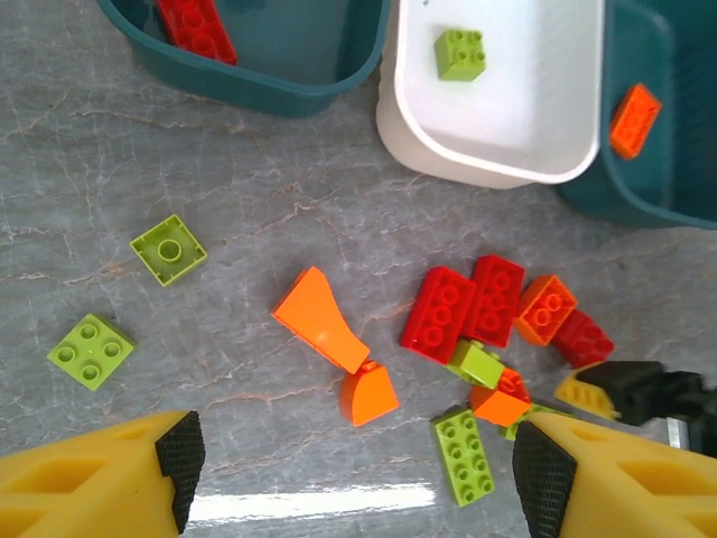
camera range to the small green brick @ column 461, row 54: 34 centimetres
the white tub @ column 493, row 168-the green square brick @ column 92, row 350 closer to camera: the green square brick
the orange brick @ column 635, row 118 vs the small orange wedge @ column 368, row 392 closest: the small orange wedge
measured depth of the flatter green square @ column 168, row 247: 26 centimetres
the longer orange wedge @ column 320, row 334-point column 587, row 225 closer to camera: the longer orange wedge @ column 320, row 334
